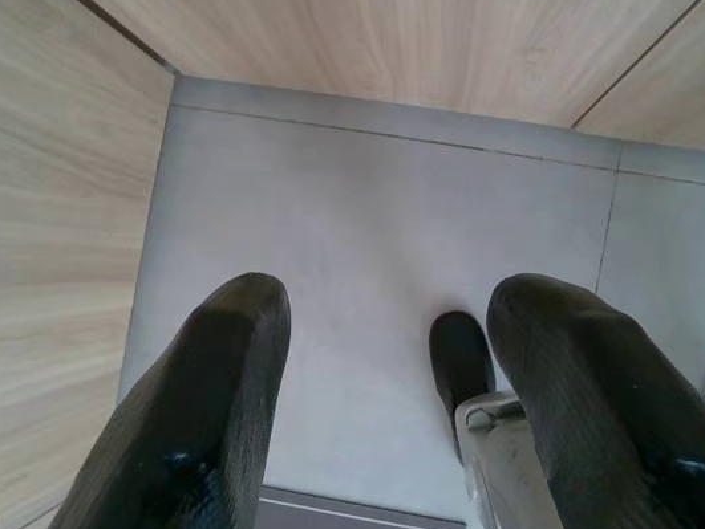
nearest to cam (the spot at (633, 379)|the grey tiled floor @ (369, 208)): The spot at (633, 379)
